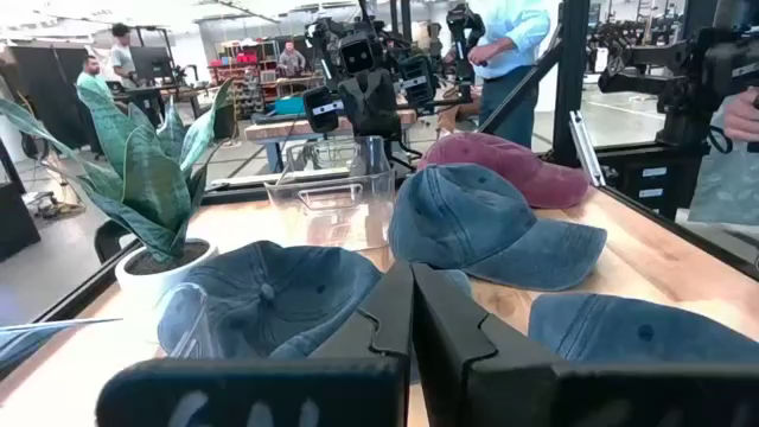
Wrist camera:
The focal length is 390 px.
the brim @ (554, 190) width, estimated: 0.066 meters
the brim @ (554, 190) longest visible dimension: 0.093 meters
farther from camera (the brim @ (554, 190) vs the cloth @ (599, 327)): the brim
